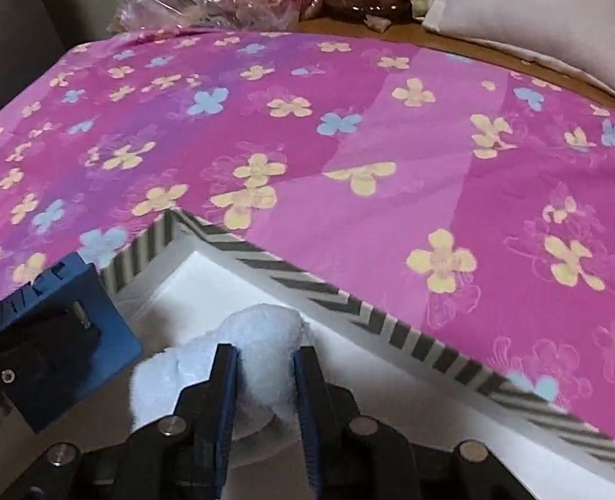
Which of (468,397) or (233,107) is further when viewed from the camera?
(233,107)

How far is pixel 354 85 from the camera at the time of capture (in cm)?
33.7

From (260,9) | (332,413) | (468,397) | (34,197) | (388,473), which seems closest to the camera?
(388,473)

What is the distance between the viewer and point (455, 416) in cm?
14.1

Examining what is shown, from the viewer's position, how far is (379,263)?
19.9 centimetres

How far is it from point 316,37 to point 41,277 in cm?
46.8

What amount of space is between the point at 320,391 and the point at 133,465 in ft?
0.173

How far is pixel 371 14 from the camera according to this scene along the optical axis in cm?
54.7

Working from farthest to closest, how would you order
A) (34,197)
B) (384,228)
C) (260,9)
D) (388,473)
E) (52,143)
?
(260,9)
(52,143)
(34,197)
(384,228)
(388,473)

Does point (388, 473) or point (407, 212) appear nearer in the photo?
point (388, 473)

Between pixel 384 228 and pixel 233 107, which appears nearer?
pixel 384 228

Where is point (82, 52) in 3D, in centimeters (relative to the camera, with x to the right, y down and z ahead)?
(-41.0, -38.3, 51.3)

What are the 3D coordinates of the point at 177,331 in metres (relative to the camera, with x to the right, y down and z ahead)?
(-0.068, 0.043, 0.179)

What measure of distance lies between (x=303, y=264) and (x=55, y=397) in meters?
0.143

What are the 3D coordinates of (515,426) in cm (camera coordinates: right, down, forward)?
(9.5, 7.5, 12.8)

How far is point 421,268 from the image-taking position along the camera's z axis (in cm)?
19.6

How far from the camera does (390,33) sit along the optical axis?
0.537m

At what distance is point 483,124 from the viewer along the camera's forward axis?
26.9 cm

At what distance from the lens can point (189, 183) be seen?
26.0cm

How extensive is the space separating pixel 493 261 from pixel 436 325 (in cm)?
5.8

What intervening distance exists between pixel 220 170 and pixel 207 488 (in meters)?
0.238

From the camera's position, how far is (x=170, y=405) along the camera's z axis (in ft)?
0.377

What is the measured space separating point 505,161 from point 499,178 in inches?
0.83
